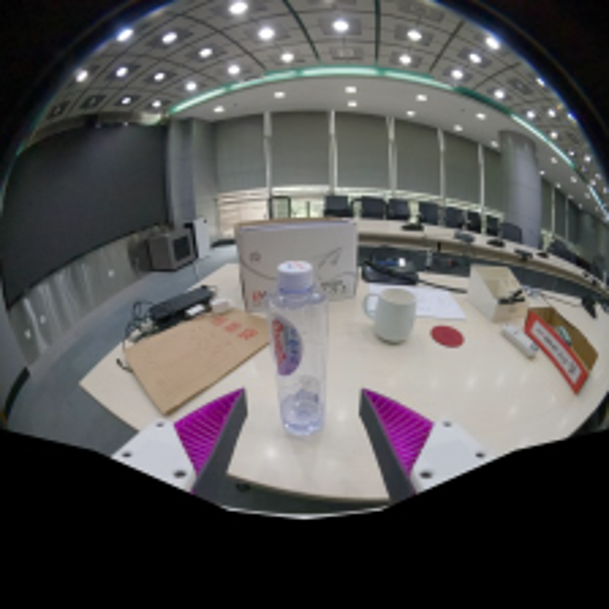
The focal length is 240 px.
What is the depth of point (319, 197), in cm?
487.0
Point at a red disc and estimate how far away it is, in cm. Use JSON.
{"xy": [444, 335], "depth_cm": 49.9}
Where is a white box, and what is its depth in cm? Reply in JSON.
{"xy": [330, 246], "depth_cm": 60.1}
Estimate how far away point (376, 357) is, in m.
0.449
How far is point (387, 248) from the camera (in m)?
1.955
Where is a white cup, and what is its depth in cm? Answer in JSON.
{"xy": [395, 316], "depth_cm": 45.4}
